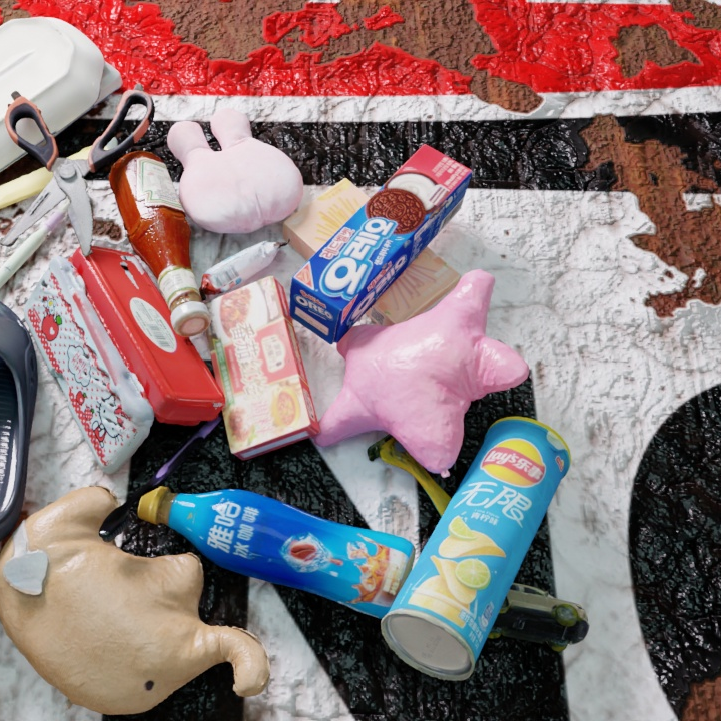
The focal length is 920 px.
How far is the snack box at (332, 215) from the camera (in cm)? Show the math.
Edges: (310, 201), (431, 307)
Real span parallel to the image plane ≈ 15.3 cm
Span in pixels = sqrt((431 - 310)^2 + (307 - 201)^2) = 161 px
Distance from the camera = focal length * real span / span in pixels = 920 * 15.3 / 161 = 87.4 cm
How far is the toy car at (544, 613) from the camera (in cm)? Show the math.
Edges: (499, 610), (588, 626)
Real span parallel to the image plane ≈ 7.0 cm
Span in pixels = sqrt((588 - 499)^2 + (626 - 610)^2) = 90 px
Distance from the camera = focal length * real span / span in pixels = 920 * 7.0 / 90 = 71.6 cm
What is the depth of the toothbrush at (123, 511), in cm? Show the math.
Edges: (101, 537), (221, 416)
Real span parallel to the image plane ≈ 13.8 cm
Span in pixels = sqrt((221 - 101)^2 + (537 - 416)^2) = 170 px
Distance from the camera = focal length * real span / span in pixels = 920 * 13.8 / 170 = 74.7 cm
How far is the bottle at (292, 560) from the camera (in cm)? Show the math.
Edges: (140, 498), (403, 581)
Real span parallel to the image plane ≈ 21.9 cm
Span in pixels = sqrt((403 - 140)^2 + (581 - 498)^2) = 276 px
Distance from the camera = focal length * real span / span in pixels = 920 * 21.9 / 276 = 73.0 cm
